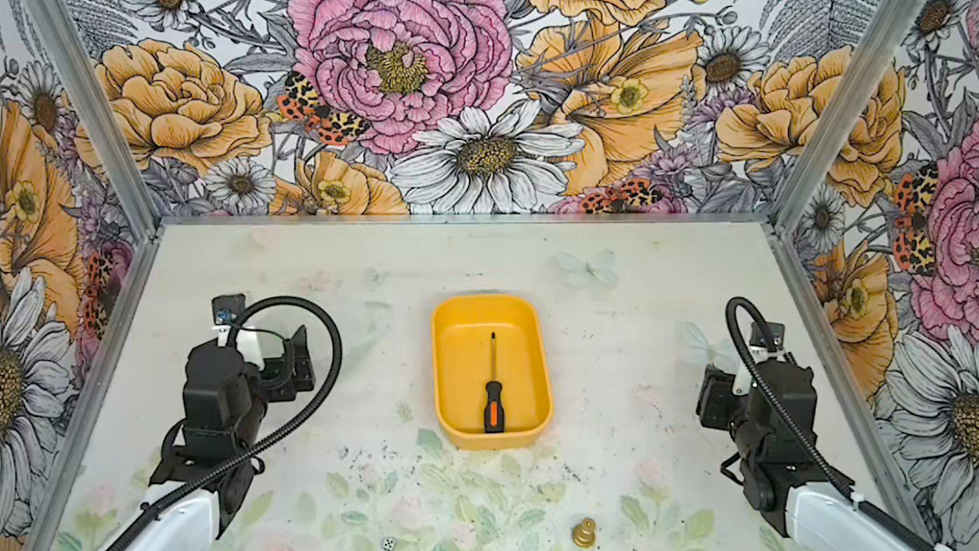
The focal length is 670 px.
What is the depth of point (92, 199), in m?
1.095
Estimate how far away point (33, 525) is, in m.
0.926
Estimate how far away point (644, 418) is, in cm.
98.3
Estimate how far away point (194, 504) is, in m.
0.585
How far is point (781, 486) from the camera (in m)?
0.644
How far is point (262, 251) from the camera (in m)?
1.199
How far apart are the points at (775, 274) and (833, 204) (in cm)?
14.8
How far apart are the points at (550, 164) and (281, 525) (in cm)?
73.4
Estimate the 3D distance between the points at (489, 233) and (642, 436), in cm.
45.4
